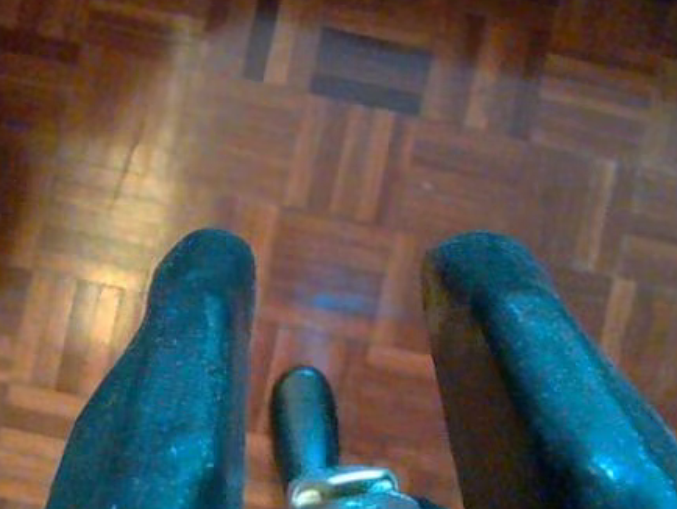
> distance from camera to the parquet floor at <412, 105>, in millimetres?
About 707 millimetres from the camera.
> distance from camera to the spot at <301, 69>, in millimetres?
About 691 millimetres from the camera.
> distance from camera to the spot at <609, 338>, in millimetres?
About 738 millimetres from the camera.
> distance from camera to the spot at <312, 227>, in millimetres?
About 694 millimetres from the camera.
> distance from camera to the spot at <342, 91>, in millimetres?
About 697 millimetres from the camera.
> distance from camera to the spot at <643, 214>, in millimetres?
About 743 millimetres from the camera.
